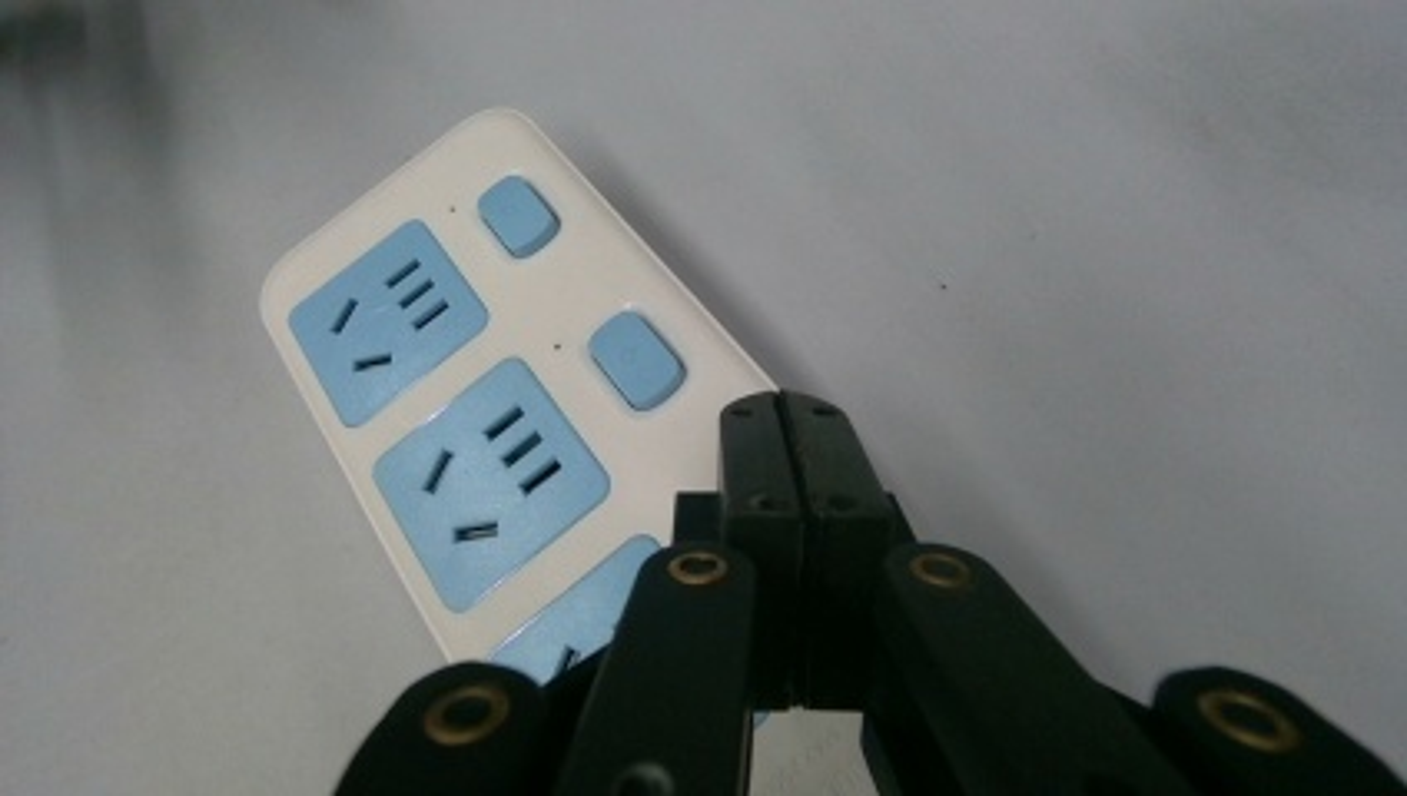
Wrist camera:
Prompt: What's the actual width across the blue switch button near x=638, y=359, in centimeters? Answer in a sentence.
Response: The physical width of the blue switch button near x=638, y=359 comes out to 1.1 cm.

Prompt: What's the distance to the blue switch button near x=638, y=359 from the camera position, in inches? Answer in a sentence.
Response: From where the picture was taken, the blue switch button near x=638, y=359 is about 5.0 in away.

